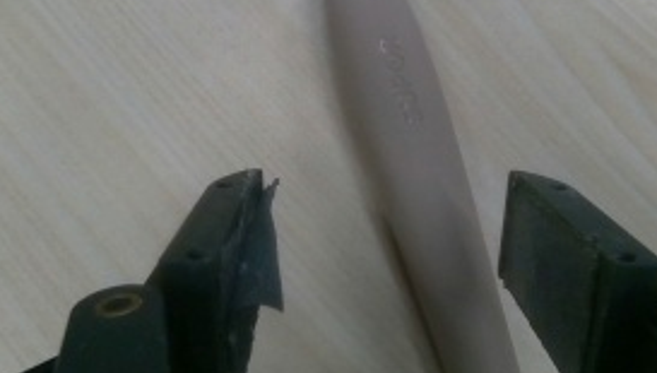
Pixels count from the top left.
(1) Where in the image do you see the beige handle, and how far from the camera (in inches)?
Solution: 405,111, 5.4 inches
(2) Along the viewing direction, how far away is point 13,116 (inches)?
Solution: 5.5 inches
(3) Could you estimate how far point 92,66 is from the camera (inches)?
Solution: 5.7 inches
